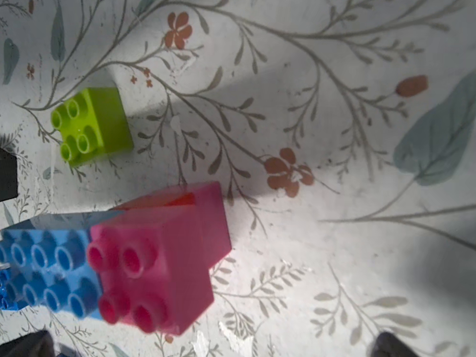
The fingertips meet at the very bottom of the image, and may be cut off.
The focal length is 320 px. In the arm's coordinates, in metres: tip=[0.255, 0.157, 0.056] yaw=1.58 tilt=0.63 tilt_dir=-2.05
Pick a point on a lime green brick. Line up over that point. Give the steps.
Lime green brick: pixel (91, 122)
Where the gripper would land: (282, 274)
Error right in the image ≈ -0.093 m
Error up in the image ≈ 0.057 m
Image right, in the arm's axes = (cos(yaw), sin(yaw)) = (cos(1.58), sin(1.58)) = (-0.009, 1.000)
Image up, in the arm's axes = (-sin(yaw), cos(yaw)) = (-1.000, -0.009)
Move = error right · image right + error up · image up = -0.093 · (-0.009, 1.000) + 0.057 · (-1.000, -0.009) = (-0.056, -0.094) m
New position = tip + move = (0.255, 0.157) + (-0.056, -0.094) = (0.199, 0.063) m
Distance to move = √((-0.056)² + (-0.094)²) = 0.109 m
Lined up before moving (within 0.02 m)? 0.109 ≥ 0.02, so no
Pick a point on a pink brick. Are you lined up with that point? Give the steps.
Pink brick: pixel (148, 258)
Where the gripper would land: (282, 274)
Error right in the image ≈ -0.018 m
Error up in the image ≈ 0.026 m
Image right, in the arm's axes = (cos(yaw), sin(yaw)) = (cos(1.58), sin(1.58)) = (-0.009, 1.000)
Image up, in the arm's axes = (-sin(yaw), cos(yaw)) = (-1.000, -0.009)
Move = error right · image right + error up · image up = -0.018 · (-0.009, 1.000) + 0.026 · (-1.000, -0.009) = (-0.026, -0.018) m
New position = tip + move = (0.255, 0.157) + (-0.026, -0.018) = (0.229, 0.139) m
Distance to move = √((-0.026)² + (-0.018)²) = 0.032 m
Lined up (within 0.02 m)? 0.032 ≥ 0.02, so no
